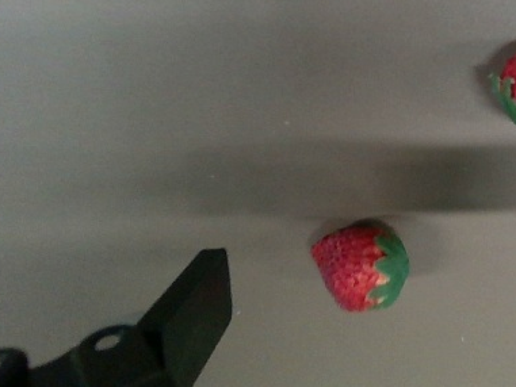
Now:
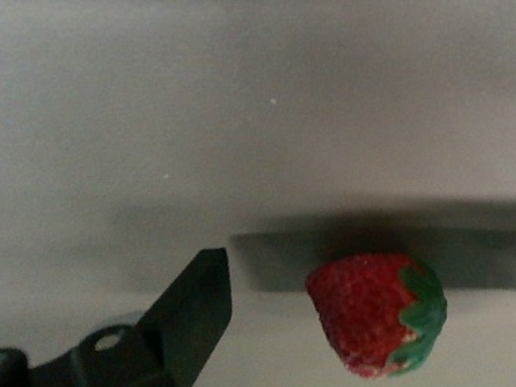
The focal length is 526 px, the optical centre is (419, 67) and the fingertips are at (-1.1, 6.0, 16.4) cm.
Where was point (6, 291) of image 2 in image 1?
[98, 218]
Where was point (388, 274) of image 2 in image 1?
[366, 241]
